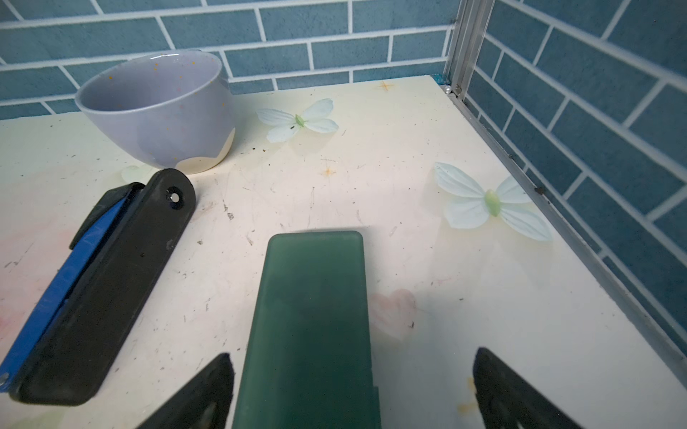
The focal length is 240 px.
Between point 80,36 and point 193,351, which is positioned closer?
point 193,351

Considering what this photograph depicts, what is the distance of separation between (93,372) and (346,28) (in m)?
0.434

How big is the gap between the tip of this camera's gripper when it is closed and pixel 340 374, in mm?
34

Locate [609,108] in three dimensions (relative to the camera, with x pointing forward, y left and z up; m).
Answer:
(0.217, -0.235, 0.097)

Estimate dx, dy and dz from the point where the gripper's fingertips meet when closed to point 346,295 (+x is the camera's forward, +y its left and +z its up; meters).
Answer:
(0.052, 0.000, 0.009)

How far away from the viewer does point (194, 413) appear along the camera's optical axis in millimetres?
71

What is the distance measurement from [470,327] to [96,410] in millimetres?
229

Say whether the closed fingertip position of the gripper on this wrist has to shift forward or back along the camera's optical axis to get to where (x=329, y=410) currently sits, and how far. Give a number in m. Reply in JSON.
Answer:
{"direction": "forward", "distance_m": 0.019}

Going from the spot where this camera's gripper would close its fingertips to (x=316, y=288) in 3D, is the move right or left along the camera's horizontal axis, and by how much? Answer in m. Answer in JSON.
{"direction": "left", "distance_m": 0.018}

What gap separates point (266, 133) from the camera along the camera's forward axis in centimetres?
30.1

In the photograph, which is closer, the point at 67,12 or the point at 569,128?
the point at 569,128

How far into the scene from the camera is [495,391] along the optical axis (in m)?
0.077

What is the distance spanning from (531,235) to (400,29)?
33.8 centimetres

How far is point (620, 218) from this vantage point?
0.219m

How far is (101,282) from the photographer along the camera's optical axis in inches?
5.82

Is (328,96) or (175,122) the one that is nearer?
(175,122)

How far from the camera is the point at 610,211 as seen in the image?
0.227m

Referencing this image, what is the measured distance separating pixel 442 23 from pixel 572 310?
1.320 feet

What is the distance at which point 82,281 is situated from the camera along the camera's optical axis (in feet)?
0.475

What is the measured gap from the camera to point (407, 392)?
0.139 meters

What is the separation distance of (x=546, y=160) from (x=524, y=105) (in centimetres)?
7.5

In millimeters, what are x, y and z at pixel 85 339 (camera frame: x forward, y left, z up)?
(138, 150, -62)

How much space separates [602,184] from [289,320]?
30.5 centimetres

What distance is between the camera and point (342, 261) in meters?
0.160

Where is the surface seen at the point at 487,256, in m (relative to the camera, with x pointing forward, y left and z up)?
(0.193, -0.110, -0.025)

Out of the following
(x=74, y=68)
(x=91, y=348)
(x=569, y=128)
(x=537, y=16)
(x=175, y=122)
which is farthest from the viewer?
(x=74, y=68)

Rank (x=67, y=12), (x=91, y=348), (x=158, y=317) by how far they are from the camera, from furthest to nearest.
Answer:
(x=67, y=12) → (x=158, y=317) → (x=91, y=348)
